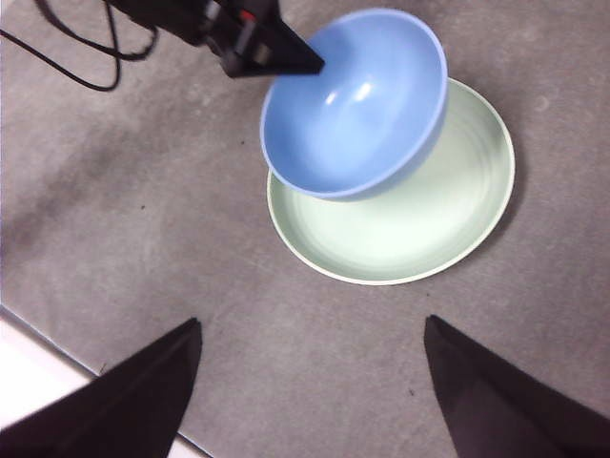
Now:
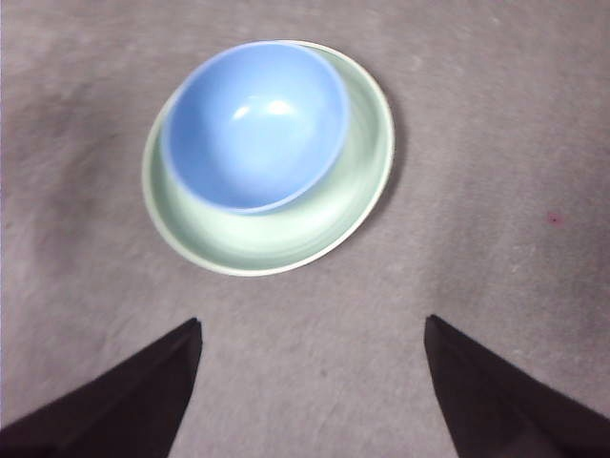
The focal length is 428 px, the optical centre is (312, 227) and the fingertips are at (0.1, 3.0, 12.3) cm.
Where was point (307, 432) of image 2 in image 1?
[388, 444]
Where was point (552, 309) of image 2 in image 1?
out of view
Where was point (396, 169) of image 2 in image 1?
[512, 207]
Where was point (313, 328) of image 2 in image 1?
[406, 347]
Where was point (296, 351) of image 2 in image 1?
[387, 366]
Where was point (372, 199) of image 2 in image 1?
[485, 231]
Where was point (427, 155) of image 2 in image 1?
[547, 195]
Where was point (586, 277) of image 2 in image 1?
out of view
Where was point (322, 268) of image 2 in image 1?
[422, 290]
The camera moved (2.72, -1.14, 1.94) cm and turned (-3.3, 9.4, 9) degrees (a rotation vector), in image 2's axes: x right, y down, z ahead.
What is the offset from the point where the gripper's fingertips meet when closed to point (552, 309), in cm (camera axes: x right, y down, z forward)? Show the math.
In image 1: out of view, so can't triangulate
Estimated depth ~ 28.6 cm
Right of the camera ~ 15.9 cm
Down from the camera ~ 5.4 cm
Offset = (right, down, depth) - fingertips = (15.9, 5.4, 28.6) - (0.1, 3.0, 12.3) = (15.8, 2.4, 16.3) cm
Between the fingers? no
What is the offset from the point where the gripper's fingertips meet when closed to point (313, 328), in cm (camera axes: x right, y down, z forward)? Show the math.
In image 1: (406, 347)
Lens distortion: small
With the camera's turn undone = (406, 347) rotated by (3.3, -9.4, -9) degrees = (349, 308)
Disparity in x = 349 - 313 = 36 px
Pixels from centre = 349 - 312 = 37 px
Depth = (focal length * move right - pixels from centre * move ahead) / disparity = (428 * 2.72 - 37 * 1.94) / 36 = (1164.16 - 71.78) / 36 = 1092.38 / 36 = 30.3 cm
Right of the camera = (x - centre x) * depth / focal length = (313 - 312) * 30.3 / 428 = 0.1 cm
Down from the camera = (y - centre y) * depth / focal length = (328 - 227) * 30.3 / 428 = 7.2 cm
Offset = (right, down, depth) - fingertips = (0.1, 7.2, 30.3) - (0.1, 3.0, 12.3) = (0.0, 4.2, 18.0) cm
Between the fingers? no
